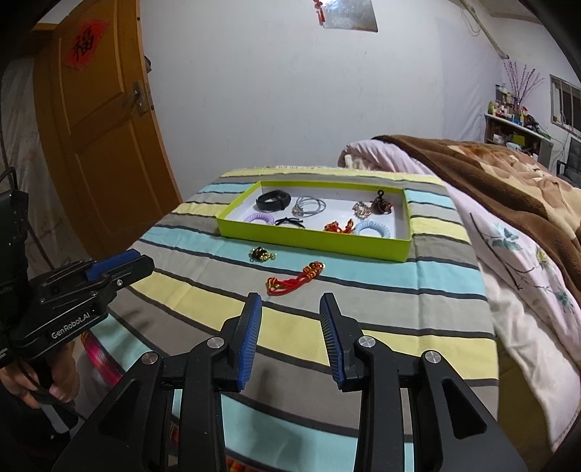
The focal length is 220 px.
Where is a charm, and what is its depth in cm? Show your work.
Pixel: (259, 253)
Edge pixels: (250, 251), (274, 258)
Size in the image = sqrt((274 - 250)**2 + (258 - 251)**2) = 25 px
True size ~ 3.3 cm
Depth = focal length * true size / size in the image = 220 * 3.3 / 25 = 29.0 cm
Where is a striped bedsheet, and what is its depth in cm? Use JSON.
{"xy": [291, 420], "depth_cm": 13.4}
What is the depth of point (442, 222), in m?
0.294
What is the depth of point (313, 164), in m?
1.427
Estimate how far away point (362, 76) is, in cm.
109.2
